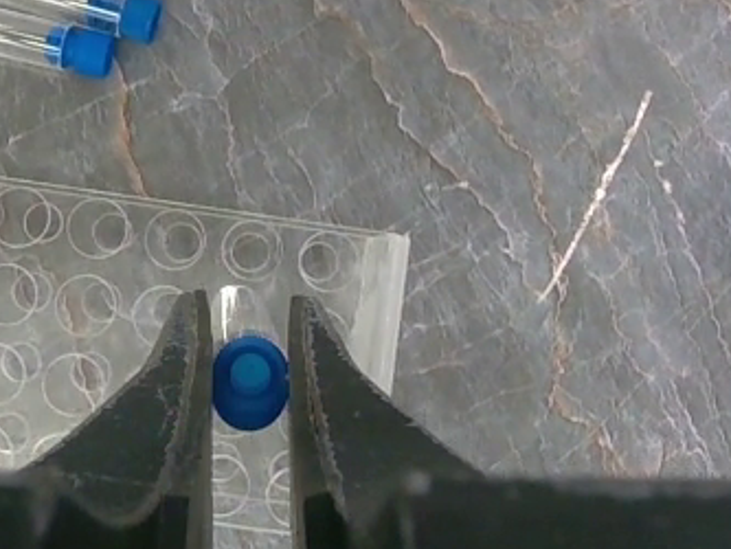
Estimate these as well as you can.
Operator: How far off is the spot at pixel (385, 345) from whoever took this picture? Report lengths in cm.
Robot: 24.5 cm.
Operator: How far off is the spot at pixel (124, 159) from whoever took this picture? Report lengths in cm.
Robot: 23.3 cm.
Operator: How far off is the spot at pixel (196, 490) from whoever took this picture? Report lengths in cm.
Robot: 8.2 cm.
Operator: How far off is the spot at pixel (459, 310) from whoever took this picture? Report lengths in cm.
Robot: 24.9 cm.
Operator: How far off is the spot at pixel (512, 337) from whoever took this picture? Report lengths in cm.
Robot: 25.2 cm.
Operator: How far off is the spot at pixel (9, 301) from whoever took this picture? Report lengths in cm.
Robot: 22.8 cm.
